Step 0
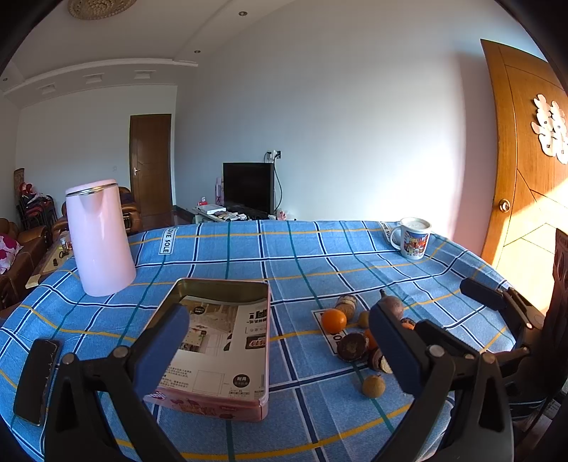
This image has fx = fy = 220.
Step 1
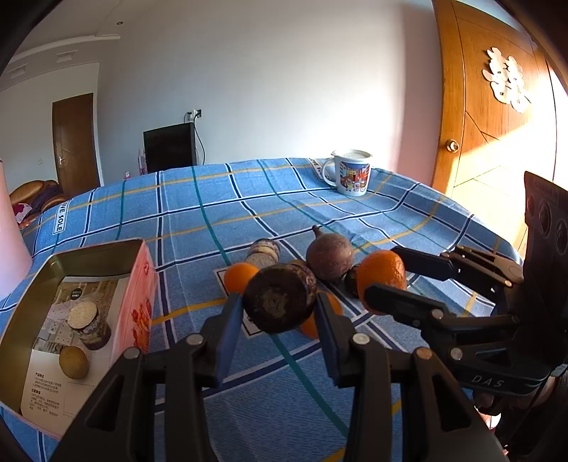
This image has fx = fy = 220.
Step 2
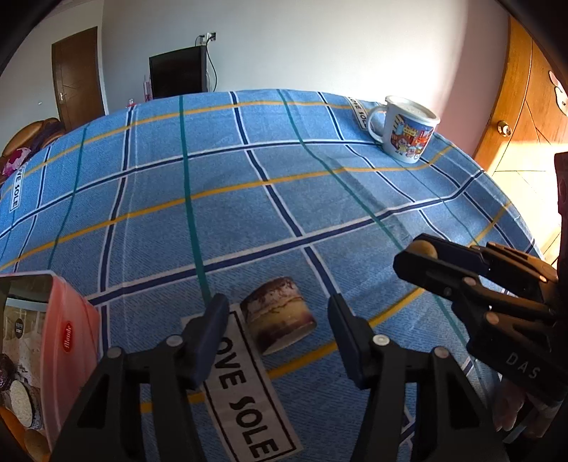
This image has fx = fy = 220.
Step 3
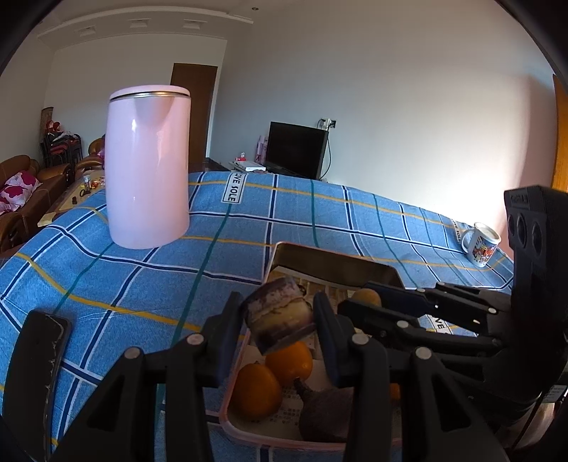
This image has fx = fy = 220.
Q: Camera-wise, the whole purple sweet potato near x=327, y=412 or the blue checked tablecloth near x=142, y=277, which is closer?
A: whole purple sweet potato
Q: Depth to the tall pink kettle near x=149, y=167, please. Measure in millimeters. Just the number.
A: 223
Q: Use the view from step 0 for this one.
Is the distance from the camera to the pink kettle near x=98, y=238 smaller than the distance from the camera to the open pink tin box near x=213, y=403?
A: no
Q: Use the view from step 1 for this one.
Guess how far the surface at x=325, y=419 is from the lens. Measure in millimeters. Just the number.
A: 100
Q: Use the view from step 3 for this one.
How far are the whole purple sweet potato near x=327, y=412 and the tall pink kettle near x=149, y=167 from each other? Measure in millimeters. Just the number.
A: 295
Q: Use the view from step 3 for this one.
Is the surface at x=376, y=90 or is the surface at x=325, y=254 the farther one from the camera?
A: surface at x=376, y=90
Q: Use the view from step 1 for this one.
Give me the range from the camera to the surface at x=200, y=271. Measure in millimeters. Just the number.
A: 224
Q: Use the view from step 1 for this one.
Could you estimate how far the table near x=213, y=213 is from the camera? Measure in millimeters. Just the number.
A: 362
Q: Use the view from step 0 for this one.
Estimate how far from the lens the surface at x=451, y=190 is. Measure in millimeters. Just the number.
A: 910
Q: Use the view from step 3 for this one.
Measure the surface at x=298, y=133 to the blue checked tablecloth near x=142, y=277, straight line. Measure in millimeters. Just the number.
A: 1816
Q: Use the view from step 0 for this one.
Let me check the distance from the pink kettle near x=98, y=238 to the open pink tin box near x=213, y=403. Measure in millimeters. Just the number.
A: 347
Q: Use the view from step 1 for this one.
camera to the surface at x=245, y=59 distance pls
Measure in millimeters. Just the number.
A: 1082
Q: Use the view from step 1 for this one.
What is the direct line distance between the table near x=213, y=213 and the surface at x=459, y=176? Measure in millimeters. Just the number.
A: 1098
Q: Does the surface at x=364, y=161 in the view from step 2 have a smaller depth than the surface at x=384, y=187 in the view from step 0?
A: yes
